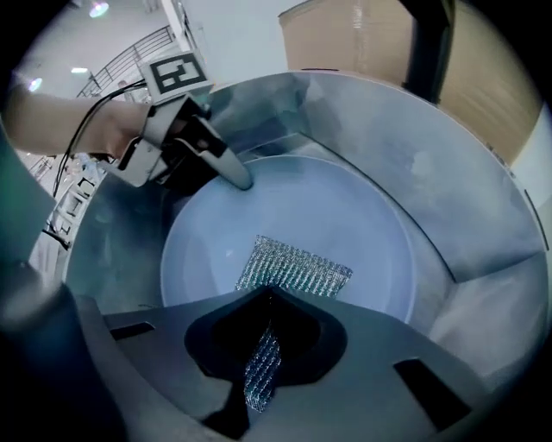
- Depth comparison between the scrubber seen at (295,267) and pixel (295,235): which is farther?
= pixel (295,235)
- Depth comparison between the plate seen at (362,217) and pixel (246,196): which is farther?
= pixel (246,196)
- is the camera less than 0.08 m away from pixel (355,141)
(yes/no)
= no
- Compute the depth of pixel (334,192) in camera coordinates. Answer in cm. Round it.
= 16
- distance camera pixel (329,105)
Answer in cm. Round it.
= 15
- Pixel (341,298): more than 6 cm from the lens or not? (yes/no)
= yes
